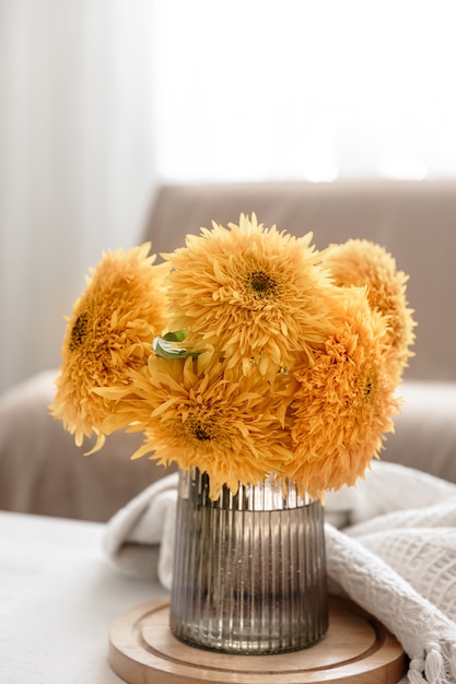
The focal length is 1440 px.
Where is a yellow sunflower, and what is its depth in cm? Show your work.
Location: (342, 401)
Edge pixels: (318, 495), (364, 290)
Span in pixels = sqrt((364 - 318)^2 + (495 - 290)^2) = 210 px
Actual span ≈ 16.4 cm
Distance = focal length * actual span / span in pixels = 1440 * 16.4 / 210 = 112.5 cm
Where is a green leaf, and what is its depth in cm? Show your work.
Location: (171, 346)
Edge pixels: (153, 342), (197, 352)
Span in pixels = sqrt((197 - 153)^2 + (352 - 342)^2) = 45 px
Actual span ≈ 3.5 cm
Distance = focal length * actual span / span in pixels = 1440 * 3.5 / 45 = 112.0 cm
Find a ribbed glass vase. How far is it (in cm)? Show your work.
Location: (248, 568)
Edge pixels: (205, 474), (272, 651)
Span in pixels = sqrt((272 - 205)^2 + (651 - 474)^2) = 189 px
Actual span ≈ 15.7 cm
Distance = focal length * actual span / span in pixels = 1440 * 15.7 / 189 = 119.6 cm
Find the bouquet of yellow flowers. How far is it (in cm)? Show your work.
Location: (242, 355)
Edge pixels: (65, 355), (409, 355)
Span in pixels = 409 - 65 = 344 px
Actual span ≈ 26.8 cm
Distance = focal length * actual span / span in pixels = 1440 * 26.8 / 344 = 112.2 cm
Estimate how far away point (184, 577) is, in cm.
120.4
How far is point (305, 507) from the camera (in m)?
1.199
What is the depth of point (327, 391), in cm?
110.6
